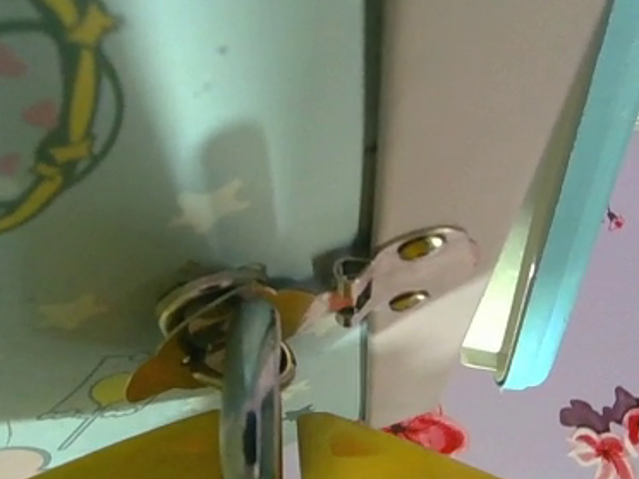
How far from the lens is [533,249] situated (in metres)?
0.255

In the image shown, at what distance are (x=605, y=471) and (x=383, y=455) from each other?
0.633 m

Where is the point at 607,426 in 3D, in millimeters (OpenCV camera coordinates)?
(259, 168, 646)

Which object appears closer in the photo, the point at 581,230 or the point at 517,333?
the point at 581,230

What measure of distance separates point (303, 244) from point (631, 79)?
166 millimetres

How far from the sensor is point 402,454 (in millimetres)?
78

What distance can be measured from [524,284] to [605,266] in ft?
1.581

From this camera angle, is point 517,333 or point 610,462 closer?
point 517,333

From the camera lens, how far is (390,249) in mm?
77

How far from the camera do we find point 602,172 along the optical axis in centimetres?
22.5

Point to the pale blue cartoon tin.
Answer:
(54, 38)

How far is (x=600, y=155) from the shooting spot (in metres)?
0.220

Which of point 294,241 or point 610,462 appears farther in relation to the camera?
point 610,462

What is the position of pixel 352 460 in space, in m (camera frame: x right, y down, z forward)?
(0.003, 0.024, 0.075)

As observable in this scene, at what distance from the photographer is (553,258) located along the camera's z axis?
253 mm

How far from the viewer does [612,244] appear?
711mm

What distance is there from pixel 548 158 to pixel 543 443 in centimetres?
48.0

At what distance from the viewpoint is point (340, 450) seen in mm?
78
